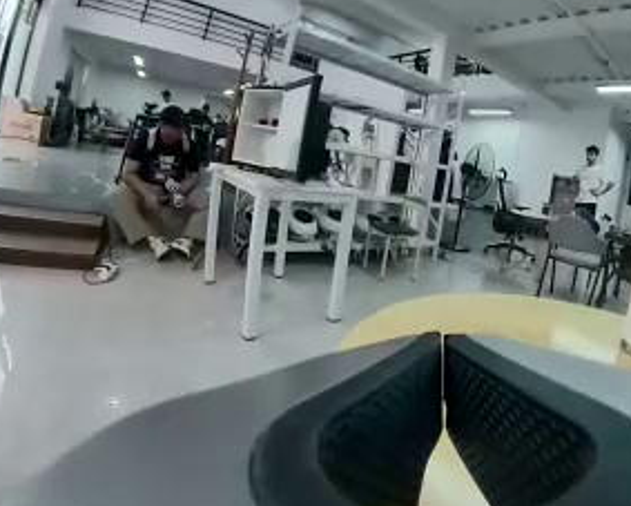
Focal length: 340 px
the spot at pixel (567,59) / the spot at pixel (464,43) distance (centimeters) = 149.6
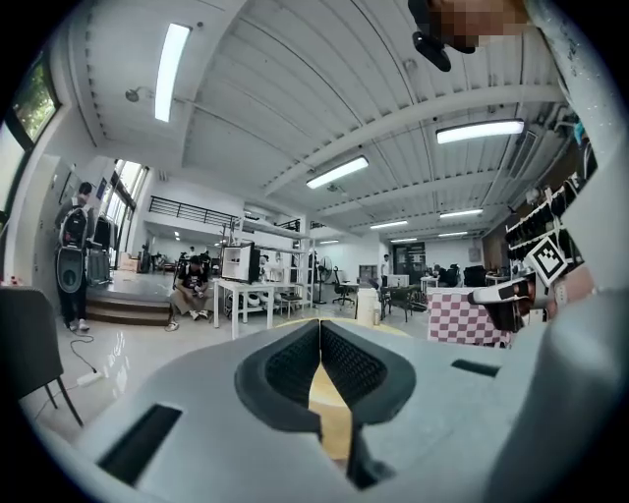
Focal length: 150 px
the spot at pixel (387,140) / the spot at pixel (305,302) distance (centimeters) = 366.3
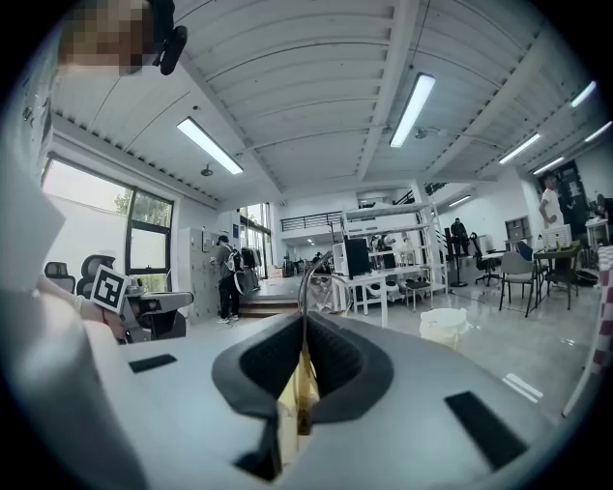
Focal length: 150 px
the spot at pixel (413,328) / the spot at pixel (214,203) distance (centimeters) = 481.8
